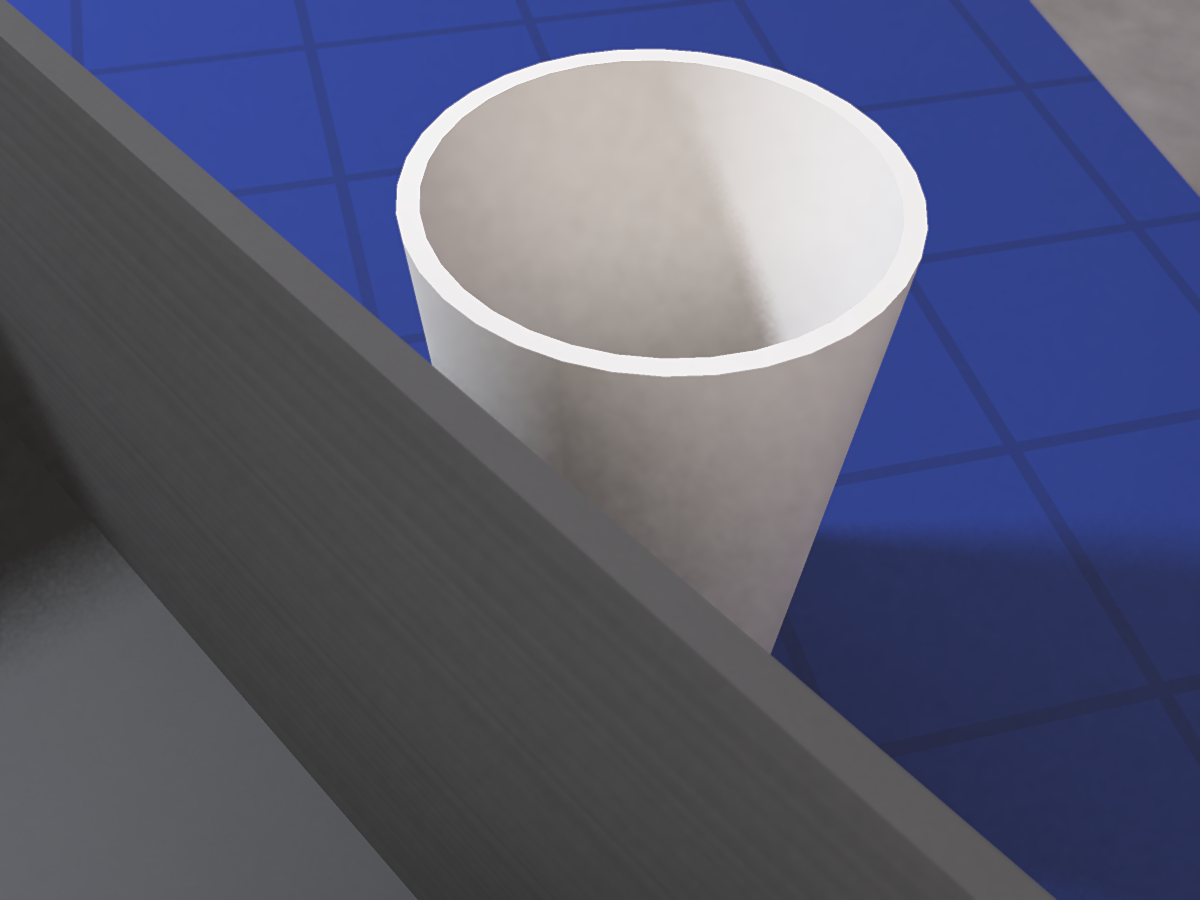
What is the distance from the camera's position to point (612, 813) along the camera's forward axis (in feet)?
0.483

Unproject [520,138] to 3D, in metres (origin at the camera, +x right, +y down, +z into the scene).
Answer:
(-0.012, -0.046, 0.218)

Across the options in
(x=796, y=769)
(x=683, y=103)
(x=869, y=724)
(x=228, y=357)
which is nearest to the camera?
(x=796, y=769)

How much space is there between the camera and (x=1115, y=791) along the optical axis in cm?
24.5

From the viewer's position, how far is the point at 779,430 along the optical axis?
186 mm

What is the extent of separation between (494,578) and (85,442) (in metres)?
0.132

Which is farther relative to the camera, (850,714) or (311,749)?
(850,714)

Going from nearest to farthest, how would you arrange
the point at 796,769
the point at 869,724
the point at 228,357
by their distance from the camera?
the point at 796,769, the point at 228,357, the point at 869,724

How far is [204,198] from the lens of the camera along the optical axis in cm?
15.5

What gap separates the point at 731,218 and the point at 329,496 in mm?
93

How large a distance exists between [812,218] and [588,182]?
35mm

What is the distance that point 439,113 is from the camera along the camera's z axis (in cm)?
37.5

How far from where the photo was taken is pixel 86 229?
0.613ft

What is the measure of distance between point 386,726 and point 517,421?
44 mm

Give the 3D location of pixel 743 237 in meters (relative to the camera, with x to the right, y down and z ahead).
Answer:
(0.023, -0.033, 0.233)

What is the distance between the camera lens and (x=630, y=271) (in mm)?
241

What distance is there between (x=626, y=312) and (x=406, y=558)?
0.099 metres

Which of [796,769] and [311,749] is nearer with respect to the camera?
[796,769]

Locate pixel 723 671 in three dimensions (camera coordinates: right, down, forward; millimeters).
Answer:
(10, 17, 115)

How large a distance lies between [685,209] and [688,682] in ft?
0.416

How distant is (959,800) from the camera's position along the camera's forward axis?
24.4 cm

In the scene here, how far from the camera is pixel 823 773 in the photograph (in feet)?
0.363
